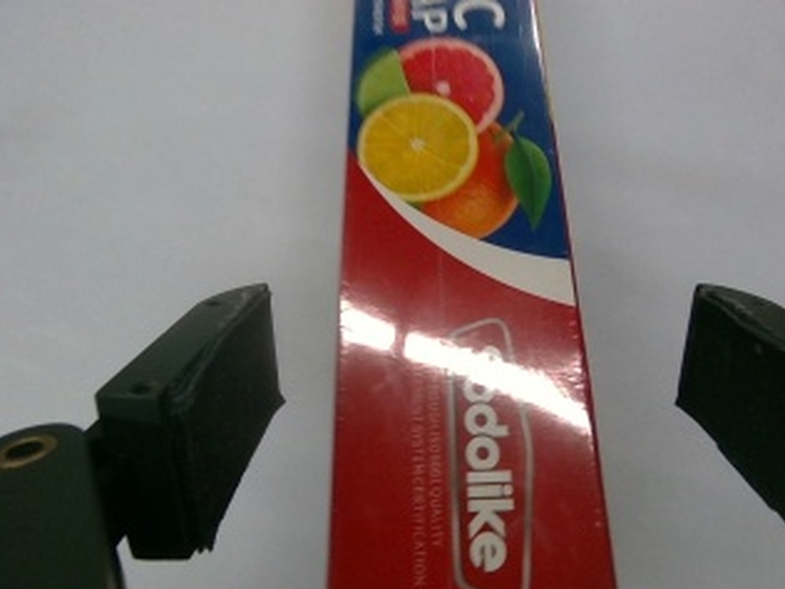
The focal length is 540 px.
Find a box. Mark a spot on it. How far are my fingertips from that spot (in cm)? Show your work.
Where the fingertips would meet: pixel (491, 329), depth ~ 11.2 cm
Box: pixel (470, 510), depth ~ 10.1 cm
Ahead = object depth - fingertip depth = 10.1 - 11.2 = -1.1 cm
Right of the fingertips ~ -0.5 cm
Down from the fingertips ~ 3.3 cm
Total distance = sqrt(ahead**2 + right**2 + down**2) = sqrt((-1.1)**2 + (-0.5)**2 + 3.3**2) = 3.5 cm
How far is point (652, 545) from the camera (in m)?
0.15
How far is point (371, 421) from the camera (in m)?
0.11
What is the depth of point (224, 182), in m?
0.19
